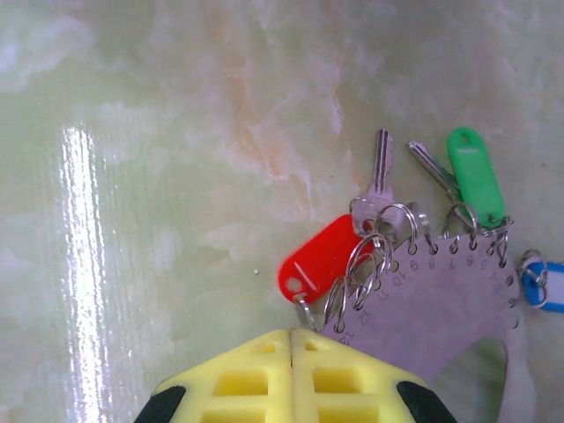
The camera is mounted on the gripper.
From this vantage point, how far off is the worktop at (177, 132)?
151 millimeters
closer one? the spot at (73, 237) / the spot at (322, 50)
the spot at (73, 237)
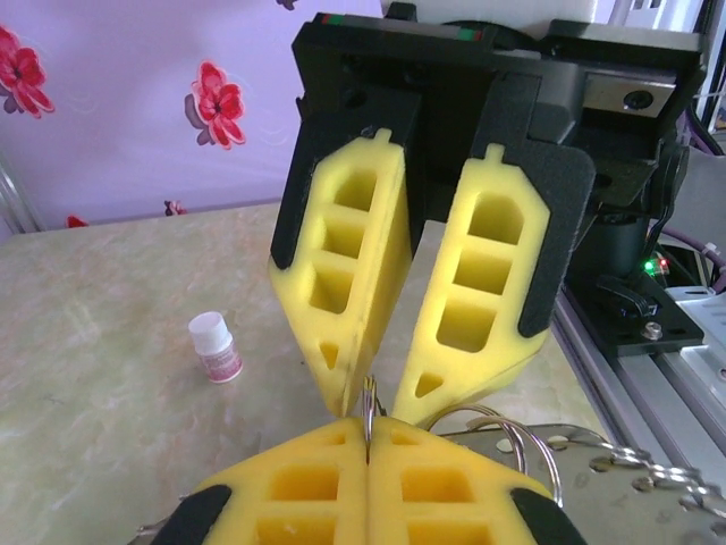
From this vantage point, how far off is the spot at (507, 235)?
100 millimeters
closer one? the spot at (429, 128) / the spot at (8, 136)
the spot at (429, 128)
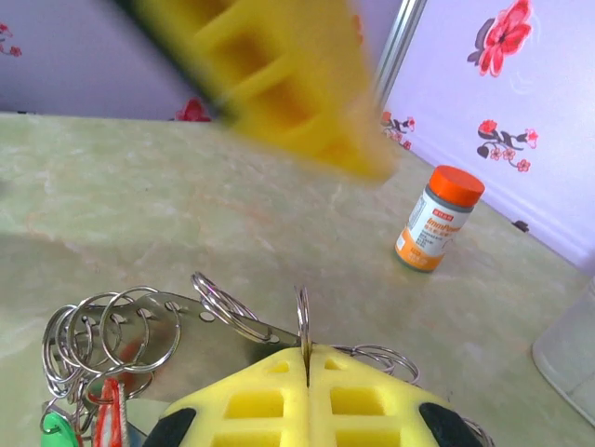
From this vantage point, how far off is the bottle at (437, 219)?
364 millimeters
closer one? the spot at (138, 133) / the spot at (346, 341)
the spot at (346, 341)
